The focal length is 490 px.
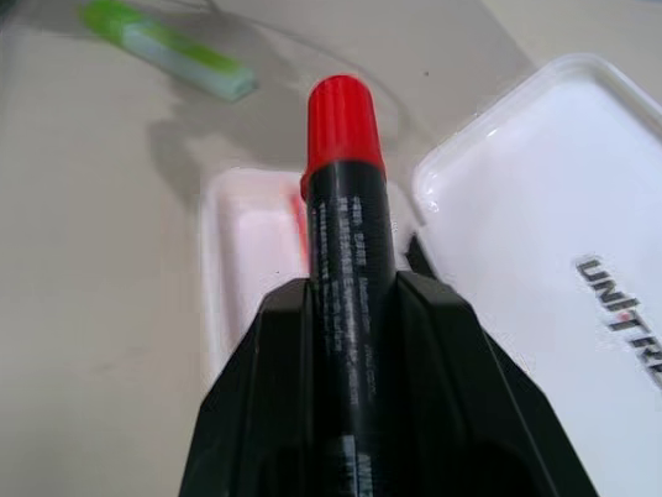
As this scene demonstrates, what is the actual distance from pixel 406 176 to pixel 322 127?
17.2cm

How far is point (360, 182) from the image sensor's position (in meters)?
0.10

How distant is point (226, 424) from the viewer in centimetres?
6.1

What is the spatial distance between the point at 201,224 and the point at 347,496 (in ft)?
0.53

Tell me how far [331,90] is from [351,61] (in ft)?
0.84

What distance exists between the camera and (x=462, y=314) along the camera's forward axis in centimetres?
7.5

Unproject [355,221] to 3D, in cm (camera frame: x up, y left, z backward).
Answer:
(0.5, -0.5, -9.4)

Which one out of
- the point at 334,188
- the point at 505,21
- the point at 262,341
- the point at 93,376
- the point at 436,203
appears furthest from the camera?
the point at 505,21

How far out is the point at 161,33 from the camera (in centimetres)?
28.8

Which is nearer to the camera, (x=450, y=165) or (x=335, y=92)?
(x=335, y=92)

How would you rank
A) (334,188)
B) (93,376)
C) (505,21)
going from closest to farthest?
(334,188)
(93,376)
(505,21)

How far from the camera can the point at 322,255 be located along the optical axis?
0.09m

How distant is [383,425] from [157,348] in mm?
116

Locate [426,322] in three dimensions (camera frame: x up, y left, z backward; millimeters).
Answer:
(-11, -14, -74)

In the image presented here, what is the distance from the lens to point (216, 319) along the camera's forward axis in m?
0.17

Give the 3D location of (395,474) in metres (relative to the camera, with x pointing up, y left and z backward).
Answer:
(-0.033, -0.009, -0.071)

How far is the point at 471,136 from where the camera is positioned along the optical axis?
0.22 m

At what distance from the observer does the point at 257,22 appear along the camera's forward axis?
1.186 ft

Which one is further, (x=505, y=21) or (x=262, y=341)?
(x=505, y=21)

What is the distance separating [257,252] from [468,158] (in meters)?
0.10

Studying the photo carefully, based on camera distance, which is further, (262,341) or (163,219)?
(163,219)

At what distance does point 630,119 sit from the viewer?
183 mm

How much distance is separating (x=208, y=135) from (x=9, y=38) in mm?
131
